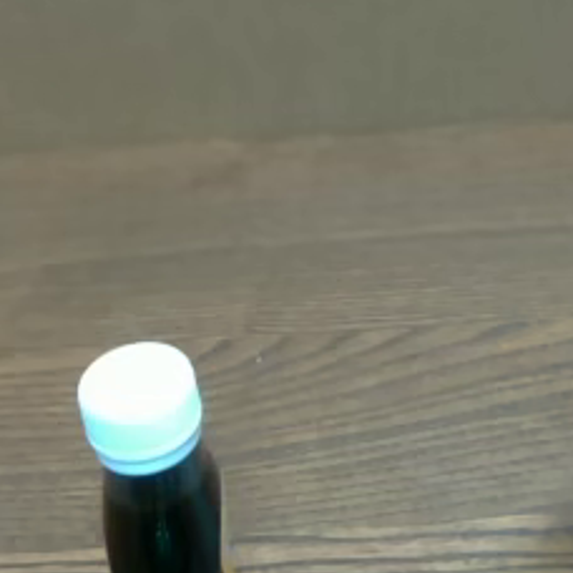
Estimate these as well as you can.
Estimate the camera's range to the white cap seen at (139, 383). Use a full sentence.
The white cap seen at (139, 383) lies at roughly 201 mm from the camera.
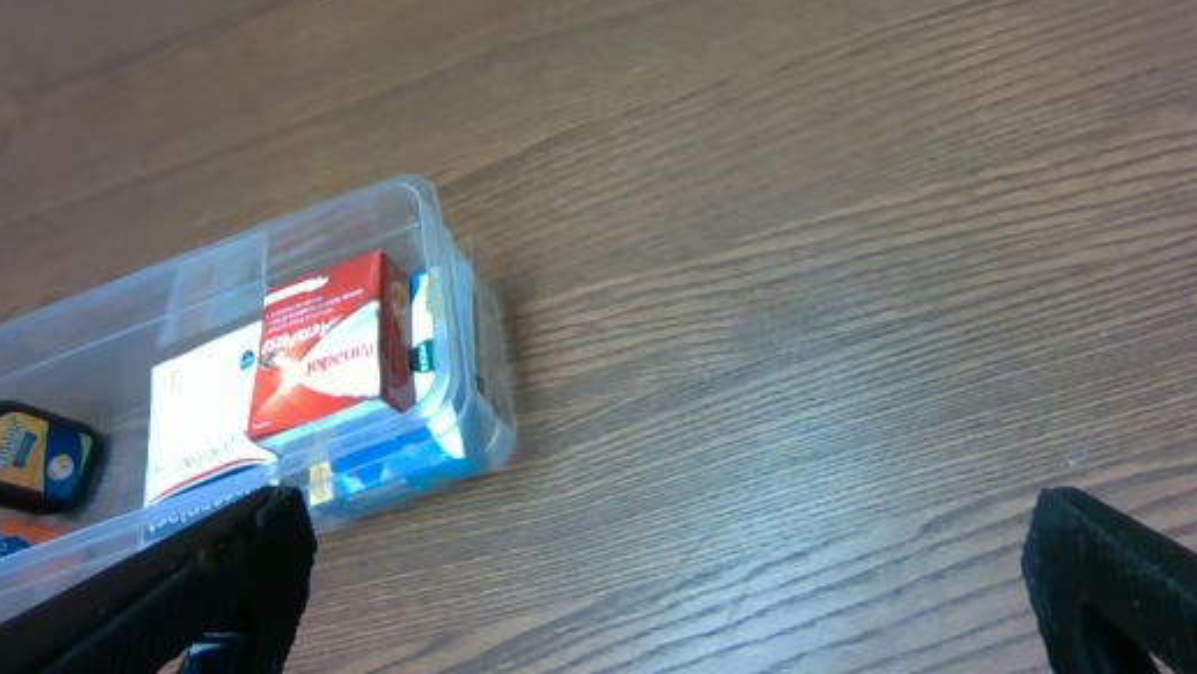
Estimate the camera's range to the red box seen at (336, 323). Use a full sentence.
The red box seen at (336, 323) lies at roughly 370 mm from the camera.
